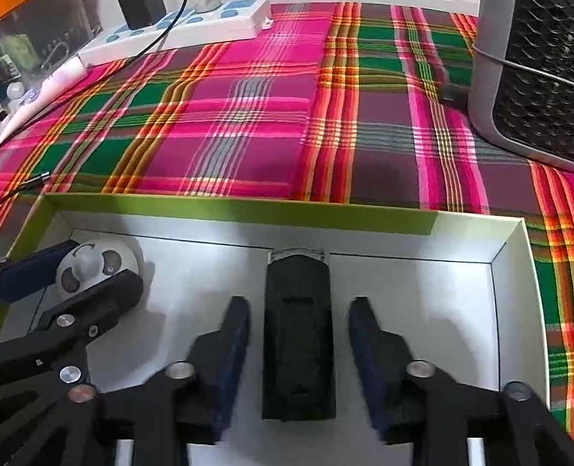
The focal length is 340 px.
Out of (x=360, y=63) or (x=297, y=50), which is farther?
(x=297, y=50)

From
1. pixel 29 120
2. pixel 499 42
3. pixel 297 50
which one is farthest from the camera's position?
pixel 29 120

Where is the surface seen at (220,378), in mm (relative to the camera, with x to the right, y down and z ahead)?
(-17, 37, 78)

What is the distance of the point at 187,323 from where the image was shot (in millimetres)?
141

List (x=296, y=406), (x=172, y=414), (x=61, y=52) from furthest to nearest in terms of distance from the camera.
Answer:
1. (x=61, y=52)
2. (x=296, y=406)
3. (x=172, y=414)

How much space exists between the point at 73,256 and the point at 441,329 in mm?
173

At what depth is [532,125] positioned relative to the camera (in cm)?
14.3

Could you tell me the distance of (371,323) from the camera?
0.10 meters

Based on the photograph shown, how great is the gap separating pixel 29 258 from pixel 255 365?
12.3cm

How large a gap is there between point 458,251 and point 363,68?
0.18 m

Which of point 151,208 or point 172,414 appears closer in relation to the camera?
point 172,414

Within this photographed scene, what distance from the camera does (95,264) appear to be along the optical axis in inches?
5.62

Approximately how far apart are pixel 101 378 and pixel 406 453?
0.445 feet

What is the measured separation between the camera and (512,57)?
12.3 cm

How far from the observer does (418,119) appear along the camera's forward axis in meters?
0.20

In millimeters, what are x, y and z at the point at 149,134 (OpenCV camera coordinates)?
(-102, -72, 226)

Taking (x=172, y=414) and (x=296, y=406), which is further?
(x=296, y=406)

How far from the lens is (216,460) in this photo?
10.7 cm

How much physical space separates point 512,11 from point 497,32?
0.02m

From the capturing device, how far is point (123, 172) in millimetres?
206

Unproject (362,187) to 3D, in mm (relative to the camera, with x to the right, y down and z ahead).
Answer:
(40, -24, 172)

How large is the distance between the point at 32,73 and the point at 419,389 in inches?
23.26

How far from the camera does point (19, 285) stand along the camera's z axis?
0.12 m
